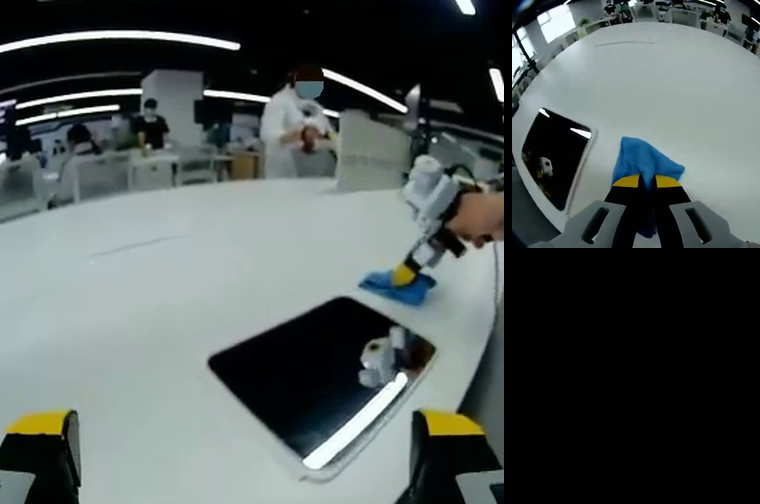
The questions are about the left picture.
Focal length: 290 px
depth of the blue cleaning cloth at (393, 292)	410 millimetres.
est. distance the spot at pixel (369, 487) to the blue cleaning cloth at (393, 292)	311 millimetres.
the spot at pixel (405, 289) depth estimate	402 millimetres.
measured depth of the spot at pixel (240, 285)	433 millimetres.
